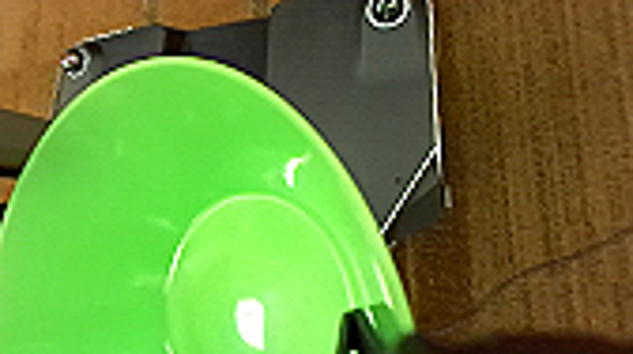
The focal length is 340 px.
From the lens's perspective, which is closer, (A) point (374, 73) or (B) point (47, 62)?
(A) point (374, 73)

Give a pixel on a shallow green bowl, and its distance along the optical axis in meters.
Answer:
(197, 216), 0.193 meters

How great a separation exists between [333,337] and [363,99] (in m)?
0.32

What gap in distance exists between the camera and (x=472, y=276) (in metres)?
0.62

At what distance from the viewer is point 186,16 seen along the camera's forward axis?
2.851ft

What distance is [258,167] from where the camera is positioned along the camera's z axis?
17.4 centimetres

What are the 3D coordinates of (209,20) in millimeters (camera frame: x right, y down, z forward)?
(-266, -391, 850)

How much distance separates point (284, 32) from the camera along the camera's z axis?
0.48m

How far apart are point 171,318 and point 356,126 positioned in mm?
301

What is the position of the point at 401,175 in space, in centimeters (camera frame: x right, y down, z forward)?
(9.8, -0.2, 39.2)

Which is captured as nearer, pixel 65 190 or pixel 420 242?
pixel 65 190

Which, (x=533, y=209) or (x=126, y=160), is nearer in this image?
(x=126, y=160)

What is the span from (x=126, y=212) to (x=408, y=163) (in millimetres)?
297

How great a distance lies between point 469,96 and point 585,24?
0.23m

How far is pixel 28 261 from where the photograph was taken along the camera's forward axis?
17.4 cm

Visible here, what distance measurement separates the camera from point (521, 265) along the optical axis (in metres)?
0.60

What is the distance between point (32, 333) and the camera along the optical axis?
0.17 m

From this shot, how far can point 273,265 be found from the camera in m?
0.17
